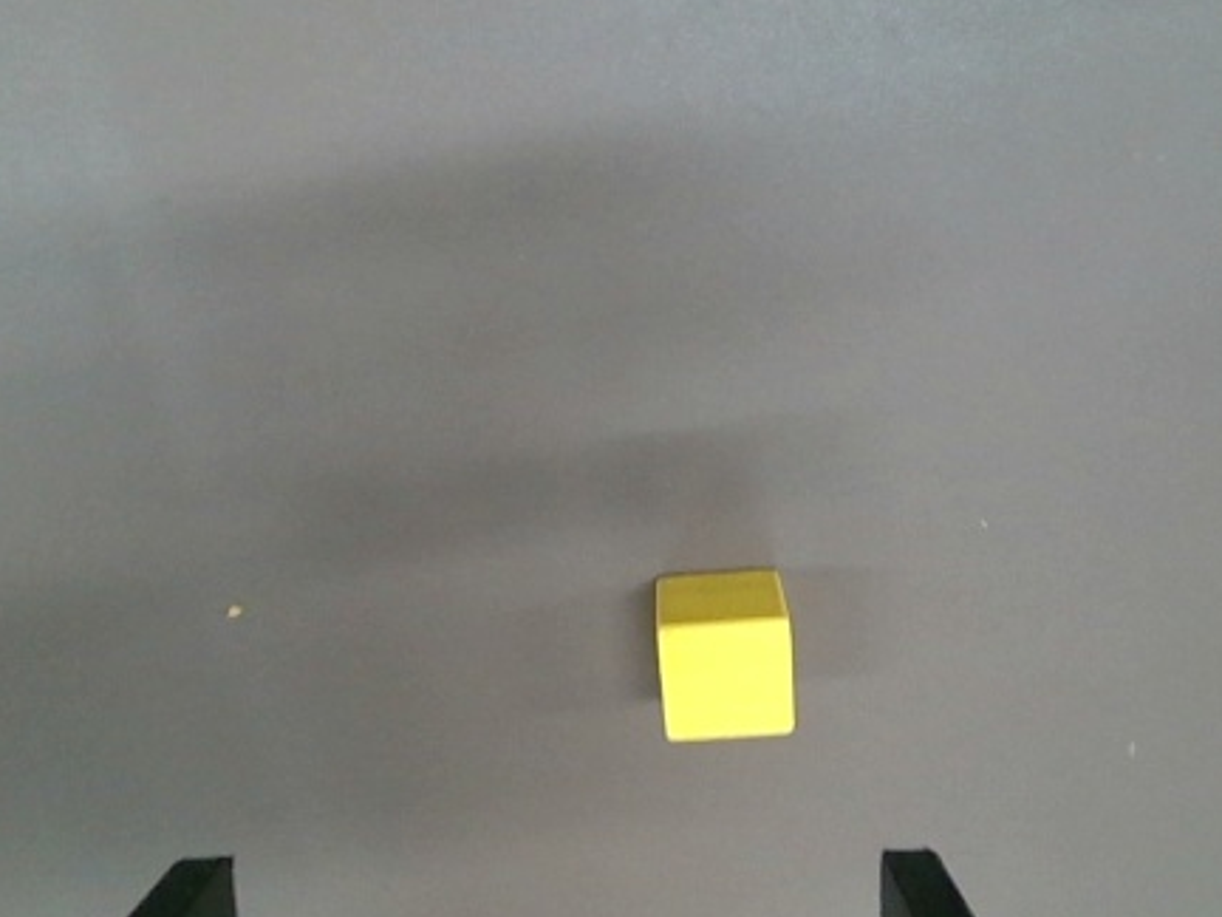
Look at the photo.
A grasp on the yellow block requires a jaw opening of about 5.1 centimeters.
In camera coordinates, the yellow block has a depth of 41.1 centimeters.
